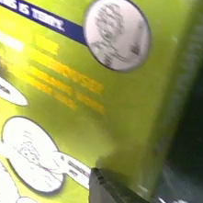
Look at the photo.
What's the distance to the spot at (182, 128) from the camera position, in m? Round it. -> 0.15
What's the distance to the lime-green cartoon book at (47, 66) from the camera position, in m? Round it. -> 0.14
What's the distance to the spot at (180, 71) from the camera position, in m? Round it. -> 0.12
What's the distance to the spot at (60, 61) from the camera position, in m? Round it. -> 0.14
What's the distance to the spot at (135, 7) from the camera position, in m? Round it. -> 0.11
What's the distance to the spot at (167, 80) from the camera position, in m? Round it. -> 0.12
